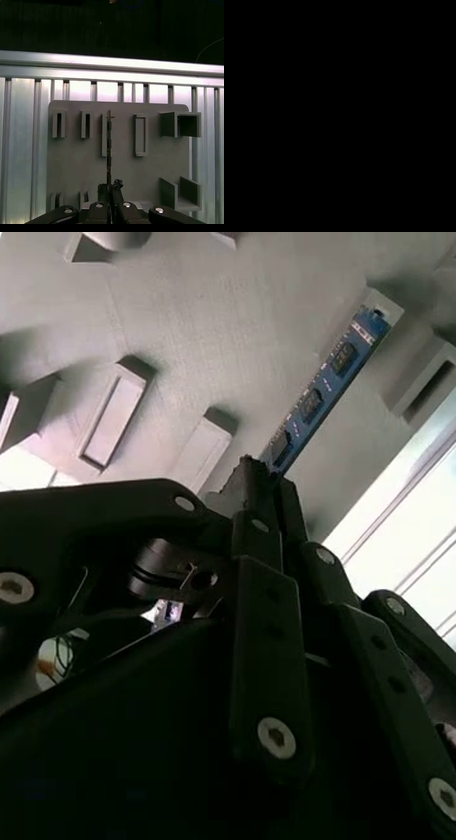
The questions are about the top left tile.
Which one is closer up, the dark floor at (64,22) or the surface at (28,171)? Answer: The surface at (28,171)
What is the distance between the camera and the surface at (111,206)? Answer: 12.6 centimetres
So how far away from us is the surface at (106,99) in this picture? Answer: 26.8 centimetres
Please report the distance between the lens and the surface at (206,105). Answer: 30.4 centimetres
which of the surface at (105,116) and the surface at (152,57) does the camera see from farther away Answer: The surface at (152,57)
Camera-to-surface at (44,163) range? Answer: 24.4 centimetres
